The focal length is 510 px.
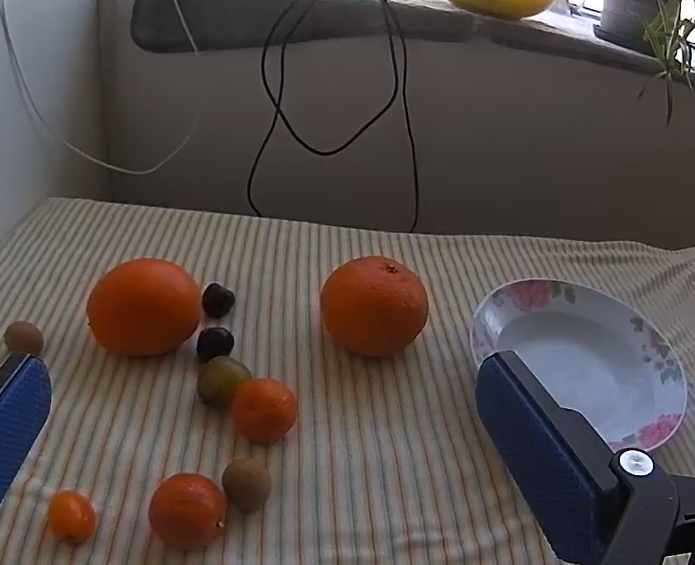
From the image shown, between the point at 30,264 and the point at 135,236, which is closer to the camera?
the point at 30,264

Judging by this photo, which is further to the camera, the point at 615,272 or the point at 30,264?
the point at 615,272

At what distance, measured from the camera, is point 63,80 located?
45.5cm

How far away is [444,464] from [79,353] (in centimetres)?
24.7

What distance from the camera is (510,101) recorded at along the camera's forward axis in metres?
0.607

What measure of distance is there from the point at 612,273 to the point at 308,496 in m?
0.381

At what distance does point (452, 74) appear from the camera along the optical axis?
582 mm

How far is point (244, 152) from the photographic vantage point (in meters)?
0.617

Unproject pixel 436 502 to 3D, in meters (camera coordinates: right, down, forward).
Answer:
(0.053, 0.124, 0.264)

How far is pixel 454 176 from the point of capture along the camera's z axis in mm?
666

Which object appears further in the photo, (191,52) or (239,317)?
(191,52)

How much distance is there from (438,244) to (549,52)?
32.2 centimetres

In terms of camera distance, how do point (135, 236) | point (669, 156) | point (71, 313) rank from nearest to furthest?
point (71, 313) < point (135, 236) < point (669, 156)

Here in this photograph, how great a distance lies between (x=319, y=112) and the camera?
59.5cm

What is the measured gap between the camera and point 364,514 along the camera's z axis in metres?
0.254

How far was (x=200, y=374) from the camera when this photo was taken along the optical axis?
294mm

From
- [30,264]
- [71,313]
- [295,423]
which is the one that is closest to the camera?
[295,423]

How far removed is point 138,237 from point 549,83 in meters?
0.535

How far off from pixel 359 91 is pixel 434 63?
99 millimetres

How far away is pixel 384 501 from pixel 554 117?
0.556m

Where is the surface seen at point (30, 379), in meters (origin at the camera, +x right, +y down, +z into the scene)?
(-0.065, 0.023, 0.090)

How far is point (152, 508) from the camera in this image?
211 millimetres

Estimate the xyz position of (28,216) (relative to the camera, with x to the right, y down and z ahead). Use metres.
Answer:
(-0.312, -0.058, 0.425)
